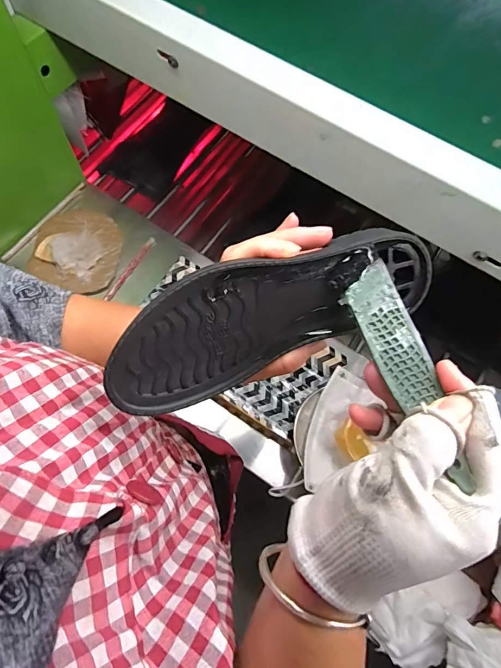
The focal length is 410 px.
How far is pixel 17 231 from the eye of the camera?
65.7cm

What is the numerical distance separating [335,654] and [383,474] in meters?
0.103

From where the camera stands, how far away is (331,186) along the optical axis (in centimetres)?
42.8

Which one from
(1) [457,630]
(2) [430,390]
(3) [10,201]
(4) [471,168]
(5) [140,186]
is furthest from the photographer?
(5) [140,186]

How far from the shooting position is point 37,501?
208 millimetres

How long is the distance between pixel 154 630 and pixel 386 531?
0.449 ft

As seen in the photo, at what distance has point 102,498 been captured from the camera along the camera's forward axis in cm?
22.8

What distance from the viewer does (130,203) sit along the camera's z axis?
2.543ft

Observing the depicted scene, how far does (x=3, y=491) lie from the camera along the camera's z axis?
0.196 metres

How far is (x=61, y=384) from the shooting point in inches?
10.17

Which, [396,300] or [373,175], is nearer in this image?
[396,300]

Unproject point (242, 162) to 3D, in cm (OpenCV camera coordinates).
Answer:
(-1.4, -31.1, 72.4)

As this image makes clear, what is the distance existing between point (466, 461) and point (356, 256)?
0.394 feet

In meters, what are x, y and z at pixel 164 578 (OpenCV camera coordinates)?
(-0.052, 0.145, 0.253)

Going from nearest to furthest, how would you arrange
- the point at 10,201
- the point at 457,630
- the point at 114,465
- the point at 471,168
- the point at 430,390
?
the point at 430,390, the point at 114,465, the point at 471,168, the point at 457,630, the point at 10,201

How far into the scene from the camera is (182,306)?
0.785 feet

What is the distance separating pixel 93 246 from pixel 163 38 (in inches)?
14.28

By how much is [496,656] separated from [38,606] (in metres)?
0.461

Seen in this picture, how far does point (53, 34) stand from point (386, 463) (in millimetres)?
620

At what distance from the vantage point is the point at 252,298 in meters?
0.249

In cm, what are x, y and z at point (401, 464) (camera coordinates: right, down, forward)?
(6.6, 5.6, 18.7)

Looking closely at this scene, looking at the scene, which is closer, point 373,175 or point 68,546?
point 68,546

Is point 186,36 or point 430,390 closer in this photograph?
point 430,390
